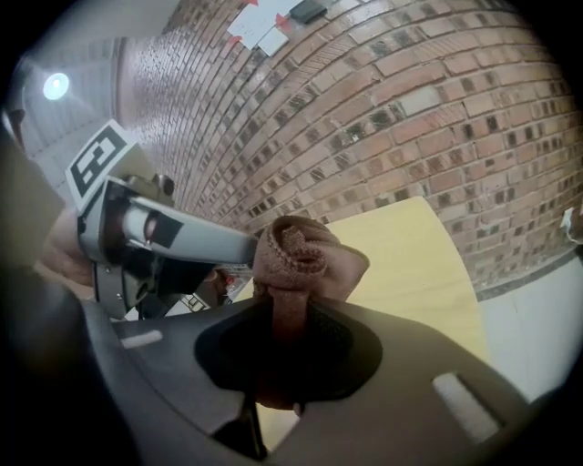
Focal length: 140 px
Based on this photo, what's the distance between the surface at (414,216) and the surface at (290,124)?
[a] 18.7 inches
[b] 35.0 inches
[a] 18.7 inches
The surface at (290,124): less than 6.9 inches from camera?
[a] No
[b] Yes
[a] No
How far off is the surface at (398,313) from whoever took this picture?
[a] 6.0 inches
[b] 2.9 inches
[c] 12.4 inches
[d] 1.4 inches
[a] 6.0 inches
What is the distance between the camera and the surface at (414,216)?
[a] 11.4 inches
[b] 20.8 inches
[a] 11.4 inches
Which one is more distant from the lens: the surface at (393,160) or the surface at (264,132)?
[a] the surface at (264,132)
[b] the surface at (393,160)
[a] the surface at (264,132)
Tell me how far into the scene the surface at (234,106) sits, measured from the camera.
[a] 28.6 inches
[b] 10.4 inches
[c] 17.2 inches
[c] 17.2 inches
